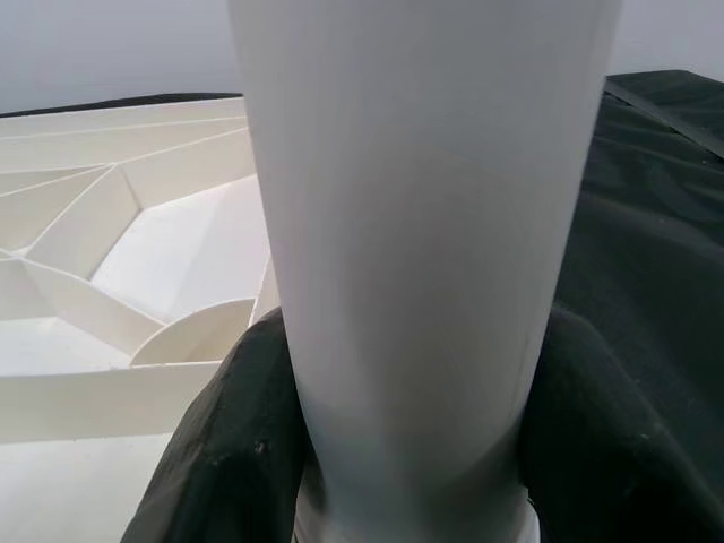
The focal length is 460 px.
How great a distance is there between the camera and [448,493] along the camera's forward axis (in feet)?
0.21

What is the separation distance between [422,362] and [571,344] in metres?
0.02

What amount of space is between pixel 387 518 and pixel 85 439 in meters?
0.14

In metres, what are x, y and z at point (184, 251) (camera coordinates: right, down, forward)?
(-0.108, -0.009, 0.279)

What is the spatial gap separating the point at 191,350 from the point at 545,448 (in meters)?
0.15

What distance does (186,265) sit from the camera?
26.6 cm

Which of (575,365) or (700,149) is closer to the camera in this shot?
(575,365)

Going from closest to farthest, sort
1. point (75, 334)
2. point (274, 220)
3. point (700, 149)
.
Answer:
point (274, 220)
point (75, 334)
point (700, 149)

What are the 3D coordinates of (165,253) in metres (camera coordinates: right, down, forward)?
(-0.120, -0.007, 0.280)

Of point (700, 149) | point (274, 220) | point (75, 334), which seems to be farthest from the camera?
point (700, 149)

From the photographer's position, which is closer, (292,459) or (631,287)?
(292,459)

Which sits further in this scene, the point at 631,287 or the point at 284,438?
the point at 631,287

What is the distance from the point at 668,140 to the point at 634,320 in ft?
0.82

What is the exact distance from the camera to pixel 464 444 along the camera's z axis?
0.06 m

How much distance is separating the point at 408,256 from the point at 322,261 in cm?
1.0

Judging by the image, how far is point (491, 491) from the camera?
0.222 ft

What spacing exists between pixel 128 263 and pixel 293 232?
0.26 metres

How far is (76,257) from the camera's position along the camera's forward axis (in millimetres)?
261

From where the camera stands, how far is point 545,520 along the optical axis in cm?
6.5

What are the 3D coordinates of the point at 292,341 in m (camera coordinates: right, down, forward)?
(-0.010, 0.010, 0.063)

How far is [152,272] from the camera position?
0.26m

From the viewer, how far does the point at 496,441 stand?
0.207 feet

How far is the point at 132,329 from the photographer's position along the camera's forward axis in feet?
0.67
